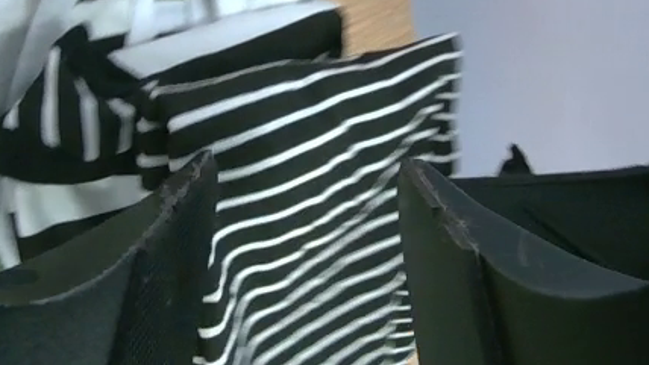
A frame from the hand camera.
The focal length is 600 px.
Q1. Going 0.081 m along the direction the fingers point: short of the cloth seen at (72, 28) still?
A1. No

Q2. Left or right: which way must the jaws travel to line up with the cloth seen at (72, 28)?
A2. Left

